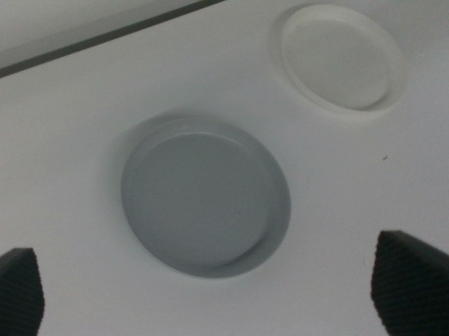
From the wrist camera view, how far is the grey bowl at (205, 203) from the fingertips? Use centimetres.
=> 33.7 cm
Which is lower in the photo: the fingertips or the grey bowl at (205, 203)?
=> the fingertips
